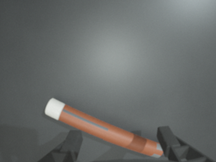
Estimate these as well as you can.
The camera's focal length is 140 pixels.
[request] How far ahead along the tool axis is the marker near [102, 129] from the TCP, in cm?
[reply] 0.8 cm
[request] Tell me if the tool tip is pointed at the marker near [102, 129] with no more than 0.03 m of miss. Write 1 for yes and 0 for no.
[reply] 1
